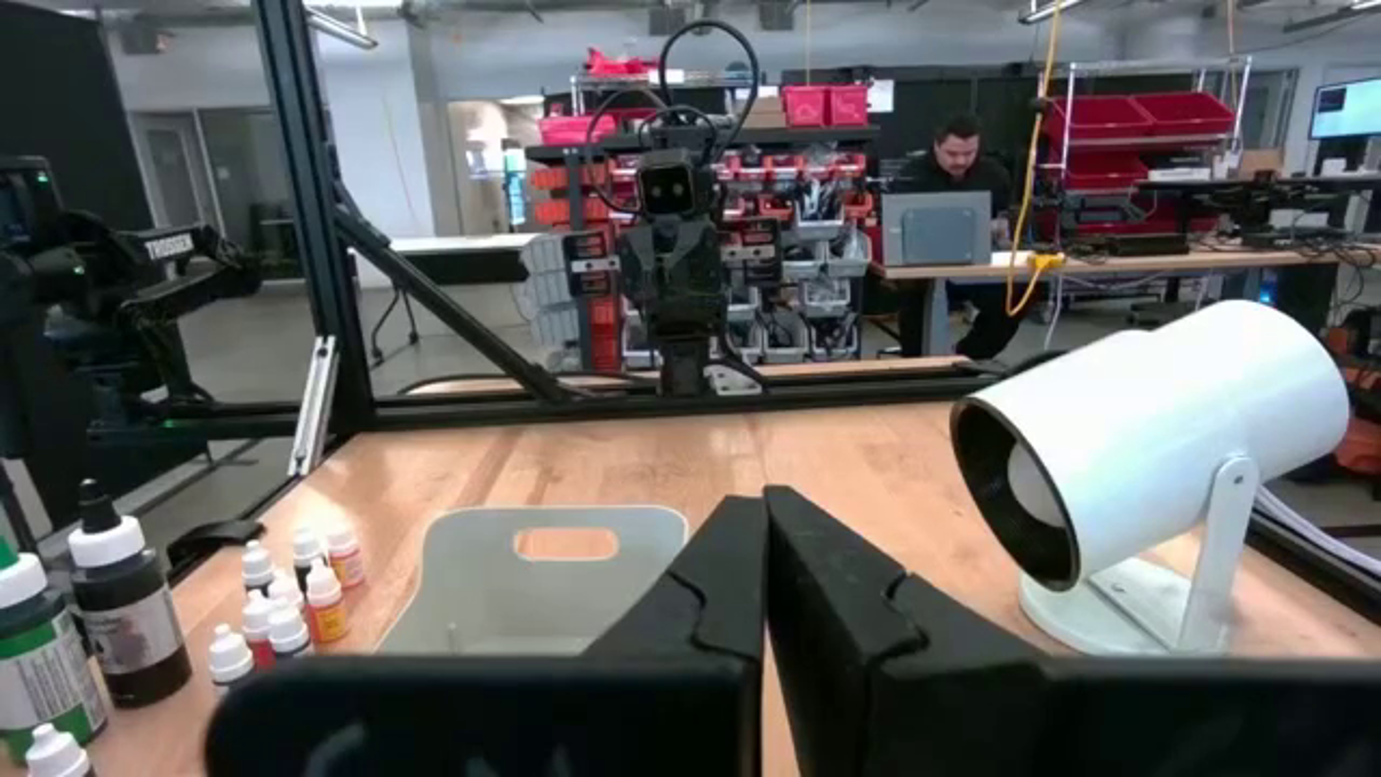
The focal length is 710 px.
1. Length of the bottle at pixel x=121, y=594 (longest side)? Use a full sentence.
Taking its longest dimension, the bottle at pixel x=121, y=594 measures about 4.7 in.
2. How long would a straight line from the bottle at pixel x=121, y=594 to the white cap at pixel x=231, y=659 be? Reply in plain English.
Straight-line distance, the bottle at pixel x=121, y=594 to the white cap at pixel x=231, y=659: 2.5 in.
